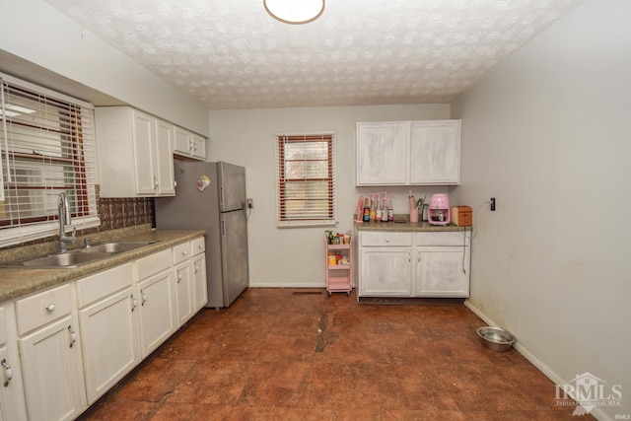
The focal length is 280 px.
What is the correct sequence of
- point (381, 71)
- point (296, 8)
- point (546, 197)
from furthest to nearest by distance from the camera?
point (381, 71), point (546, 197), point (296, 8)

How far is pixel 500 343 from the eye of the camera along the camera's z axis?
2.21 metres

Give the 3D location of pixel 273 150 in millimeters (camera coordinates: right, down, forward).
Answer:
(-566, -812, 3713)

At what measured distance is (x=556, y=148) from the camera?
184 cm

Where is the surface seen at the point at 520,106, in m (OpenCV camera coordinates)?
(1.64, -0.83, 2.20)

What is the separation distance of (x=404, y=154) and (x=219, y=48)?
2228mm

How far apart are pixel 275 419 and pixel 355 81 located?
9.47ft

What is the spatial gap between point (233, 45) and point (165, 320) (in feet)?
7.42

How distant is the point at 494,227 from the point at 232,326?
2703 millimetres

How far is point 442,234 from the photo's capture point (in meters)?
3.06

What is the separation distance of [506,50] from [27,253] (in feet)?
12.5

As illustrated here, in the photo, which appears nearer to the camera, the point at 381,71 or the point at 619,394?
the point at 619,394

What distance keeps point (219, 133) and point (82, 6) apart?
2.13 metres

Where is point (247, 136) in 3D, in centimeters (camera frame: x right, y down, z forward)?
(-92, -101, 374)

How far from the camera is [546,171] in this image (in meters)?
1.93

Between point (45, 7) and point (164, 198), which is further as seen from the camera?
point (164, 198)

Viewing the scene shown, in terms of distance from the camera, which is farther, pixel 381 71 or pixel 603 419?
pixel 381 71

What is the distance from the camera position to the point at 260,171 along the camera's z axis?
12.3 ft

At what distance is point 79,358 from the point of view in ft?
4.97

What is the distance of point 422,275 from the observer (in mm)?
3105

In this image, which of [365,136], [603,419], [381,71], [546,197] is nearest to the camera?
[603,419]

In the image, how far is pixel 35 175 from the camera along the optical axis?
1893 millimetres

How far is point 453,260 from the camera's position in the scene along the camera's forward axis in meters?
3.06
